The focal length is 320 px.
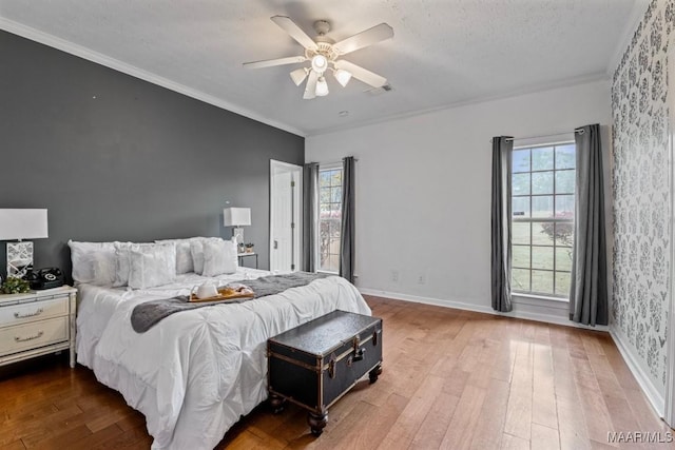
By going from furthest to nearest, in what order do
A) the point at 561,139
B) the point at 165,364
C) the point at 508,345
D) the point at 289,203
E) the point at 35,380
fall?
the point at 289,203 > the point at 561,139 > the point at 508,345 > the point at 35,380 > the point at 165,364

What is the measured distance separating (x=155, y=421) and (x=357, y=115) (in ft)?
14.0

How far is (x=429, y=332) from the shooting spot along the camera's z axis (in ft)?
11.2

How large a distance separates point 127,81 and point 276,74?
1.54 m

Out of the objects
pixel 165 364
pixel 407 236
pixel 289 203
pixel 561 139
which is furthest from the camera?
pixel 289 203

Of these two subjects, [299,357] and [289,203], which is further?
[289,203]

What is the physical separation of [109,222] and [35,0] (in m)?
1.82

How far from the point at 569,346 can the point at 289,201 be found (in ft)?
14.2

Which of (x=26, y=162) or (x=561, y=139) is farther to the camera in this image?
(x=561, y=139)

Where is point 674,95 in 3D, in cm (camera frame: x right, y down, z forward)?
(197, -76, 186)

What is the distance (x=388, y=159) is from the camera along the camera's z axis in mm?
4887

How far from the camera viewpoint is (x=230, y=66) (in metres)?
3.26

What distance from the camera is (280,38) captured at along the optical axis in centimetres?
273

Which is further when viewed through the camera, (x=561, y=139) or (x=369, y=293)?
(x=369, y=293)

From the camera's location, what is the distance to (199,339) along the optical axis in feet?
5.66

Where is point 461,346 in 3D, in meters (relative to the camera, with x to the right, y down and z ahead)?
(1.19, 1.16, 3.05)

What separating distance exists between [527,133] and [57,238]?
5.04 meters

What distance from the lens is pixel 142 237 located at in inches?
135

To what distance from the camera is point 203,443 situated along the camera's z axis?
5.29ft

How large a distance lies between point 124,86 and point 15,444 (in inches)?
121

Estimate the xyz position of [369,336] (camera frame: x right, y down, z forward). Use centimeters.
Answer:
(23, 80, 228)

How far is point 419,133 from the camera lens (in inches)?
181

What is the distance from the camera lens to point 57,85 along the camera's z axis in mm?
2828
